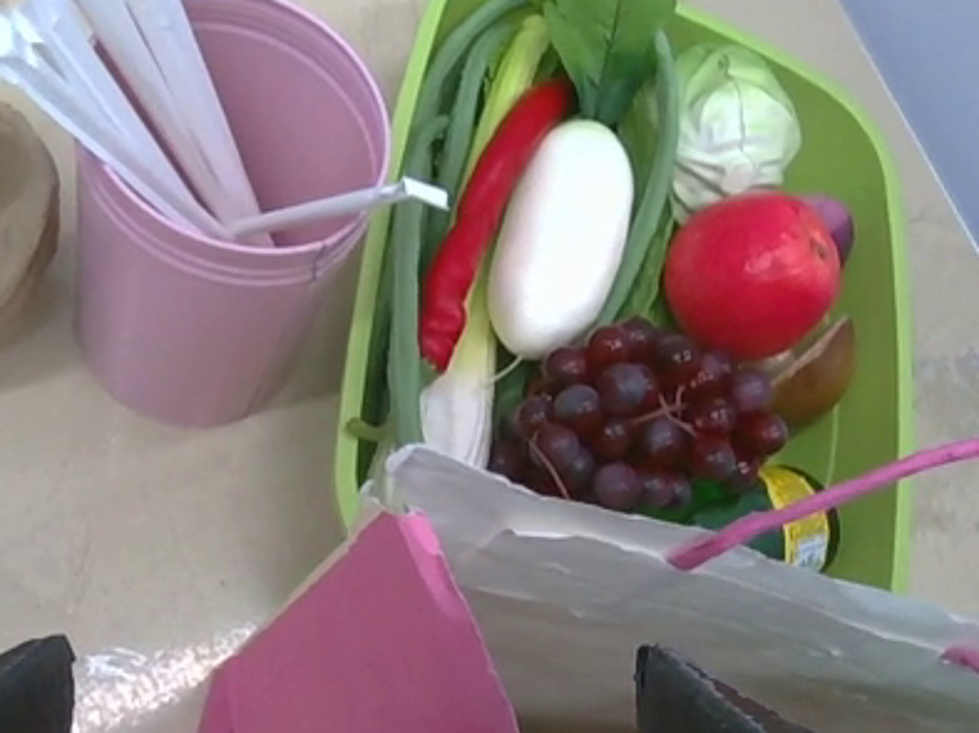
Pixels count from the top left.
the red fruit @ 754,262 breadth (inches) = 3.1
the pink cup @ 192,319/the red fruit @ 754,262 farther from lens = red fruit
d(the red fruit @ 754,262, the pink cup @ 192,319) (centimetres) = 25.5
